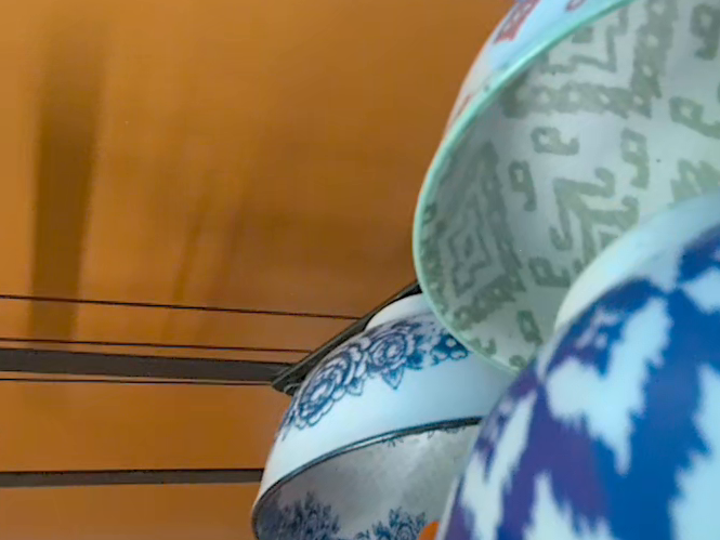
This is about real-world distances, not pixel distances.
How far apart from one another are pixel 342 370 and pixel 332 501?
0.232ft

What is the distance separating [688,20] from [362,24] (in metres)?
0.13

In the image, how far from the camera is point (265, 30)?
251mm

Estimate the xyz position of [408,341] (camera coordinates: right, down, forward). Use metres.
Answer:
(0.014, 0.017, 0.197)

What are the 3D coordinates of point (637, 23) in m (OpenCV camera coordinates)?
(0.060, -0.050, 0.148)

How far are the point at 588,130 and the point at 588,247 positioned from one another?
2.9cm

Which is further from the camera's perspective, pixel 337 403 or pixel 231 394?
pixel 231 394

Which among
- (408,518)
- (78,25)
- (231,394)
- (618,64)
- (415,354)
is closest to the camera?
(618,64)

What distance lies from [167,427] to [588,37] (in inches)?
15.43

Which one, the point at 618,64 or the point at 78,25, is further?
the point at 78,25

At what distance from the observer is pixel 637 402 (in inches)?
2.50

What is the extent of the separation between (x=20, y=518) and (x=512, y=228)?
0.50 meters

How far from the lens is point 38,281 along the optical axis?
1.140ft

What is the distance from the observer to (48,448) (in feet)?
1.57

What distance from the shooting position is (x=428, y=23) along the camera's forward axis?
0.26 meters

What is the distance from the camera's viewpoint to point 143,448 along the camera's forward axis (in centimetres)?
49.5

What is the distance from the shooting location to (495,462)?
0.260ft

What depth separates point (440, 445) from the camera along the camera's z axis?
27.2cm

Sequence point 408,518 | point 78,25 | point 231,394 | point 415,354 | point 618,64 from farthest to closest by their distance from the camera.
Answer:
1. point 231,394
2. point 408,518
3. point 78,25
4. point 415,354
5. point 618,64

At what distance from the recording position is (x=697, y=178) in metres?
0.17

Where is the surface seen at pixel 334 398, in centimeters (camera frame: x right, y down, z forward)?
(-0.5, 3.0, 19.6)

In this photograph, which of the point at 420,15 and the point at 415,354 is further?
the point at 420,15

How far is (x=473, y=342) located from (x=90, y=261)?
23.1 centimetres
